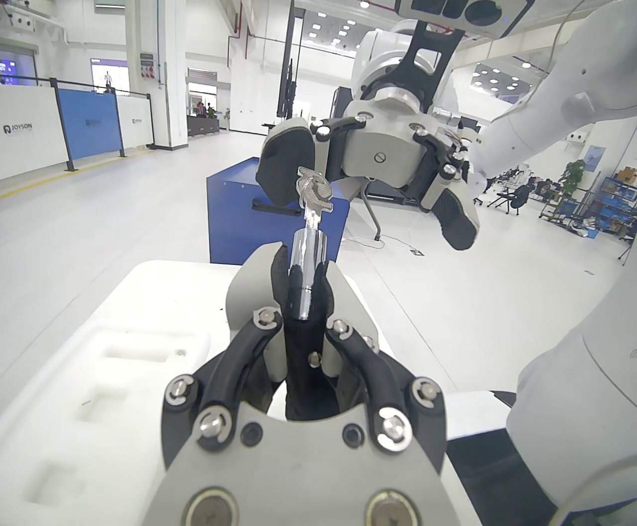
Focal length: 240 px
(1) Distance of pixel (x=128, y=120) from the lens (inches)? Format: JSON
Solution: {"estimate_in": 171.7}
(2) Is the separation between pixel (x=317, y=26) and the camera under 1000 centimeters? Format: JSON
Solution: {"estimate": true}
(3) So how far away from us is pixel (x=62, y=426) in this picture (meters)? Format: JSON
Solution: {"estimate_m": 0.253}
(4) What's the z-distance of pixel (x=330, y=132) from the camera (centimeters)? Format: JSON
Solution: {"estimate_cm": 16.7}
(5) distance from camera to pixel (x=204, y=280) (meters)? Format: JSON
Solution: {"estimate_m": 0.599}
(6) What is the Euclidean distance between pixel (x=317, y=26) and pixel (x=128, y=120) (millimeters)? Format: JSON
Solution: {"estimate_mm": 5061}
